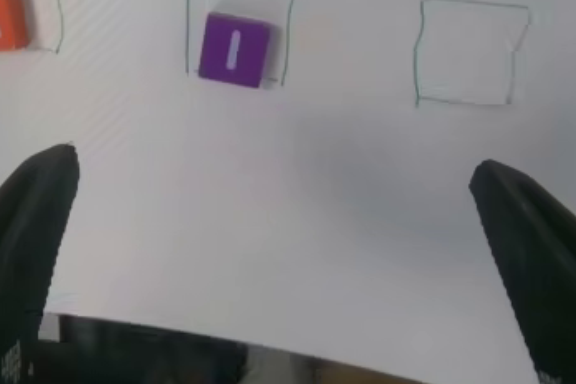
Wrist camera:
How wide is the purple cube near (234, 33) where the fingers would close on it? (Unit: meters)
approx. 0.029 m
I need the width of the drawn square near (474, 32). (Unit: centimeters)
approx. 4.8 cm
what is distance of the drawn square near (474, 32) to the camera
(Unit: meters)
approx. 0.253 m
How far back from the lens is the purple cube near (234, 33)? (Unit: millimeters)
approx. 247 mm
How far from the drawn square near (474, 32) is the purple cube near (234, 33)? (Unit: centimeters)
approx. 11.4 cm
